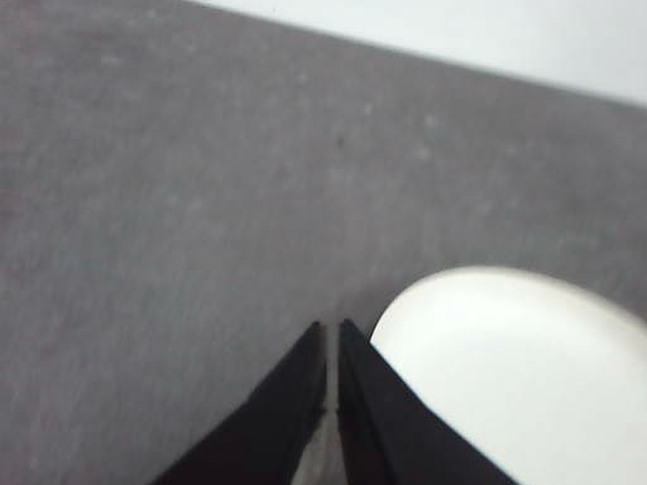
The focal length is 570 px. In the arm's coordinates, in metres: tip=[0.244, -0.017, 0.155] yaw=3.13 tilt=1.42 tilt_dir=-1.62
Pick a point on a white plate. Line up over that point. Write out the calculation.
White plate: pixel (551, 390)
Going straight down, the gripper lands: below the image
Offset right in the image ≈ 0.150 m
Offset up in the image ≈ 0.129 m
Image right, in the arm's axes = (cos(yaw), sin(yaw)) = (cos(3.13), sin(3.13)) = (-1.000, 0.012)
Image up, in the arm's axes = (-sin(yaw), cos(yaw)) = (-0.012, -1.000)
Move = offset right × image right + offset up × image up = 0.150 × (-1.000, 0.012) + 0.129 × (-0.012, -1.000) = (-0.152, -0.127) m
Goal = tip + move = (0.244, -0.017) + (-0.152, -0.127) = (0.092, -0.144) m
Length of the move = √((-0.152)² + (-0.127)²) = 0.198 m
Already lined up (within 0.02 m)? 0.198 ≥ 0.02, so no
